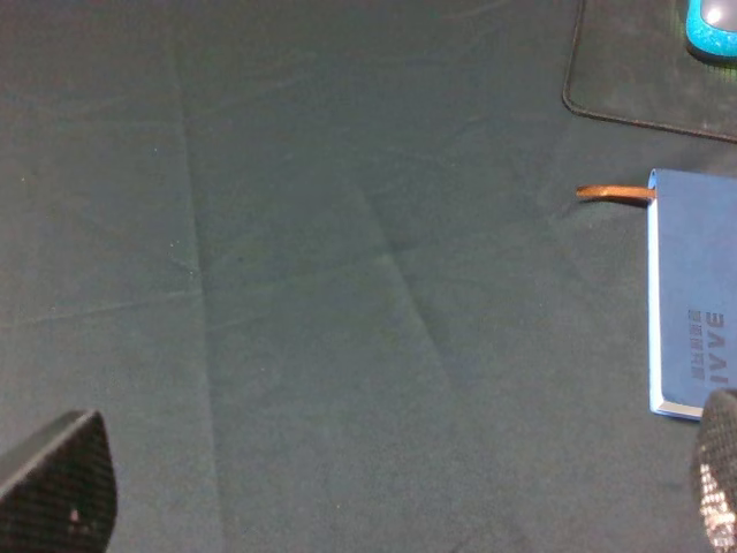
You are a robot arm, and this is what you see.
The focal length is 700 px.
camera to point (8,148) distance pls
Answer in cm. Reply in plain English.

Relative to the camera, point (8,148) sits at a depth of 46.1 cm.

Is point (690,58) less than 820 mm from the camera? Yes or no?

Yes

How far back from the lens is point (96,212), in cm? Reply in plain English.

In this image, the depth of point (96,212) is roughly 43.4 cm.

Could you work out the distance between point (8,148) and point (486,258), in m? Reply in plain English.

Between point (8,148) and point (486,258), the distance is 0.318 m.

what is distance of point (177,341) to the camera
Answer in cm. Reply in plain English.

Point (177,341) appears at a camera distance of 38.7 cm.

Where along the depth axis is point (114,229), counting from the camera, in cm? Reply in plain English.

Relative to the camera, point (114,229) sits at a depth of 42.7 cm.

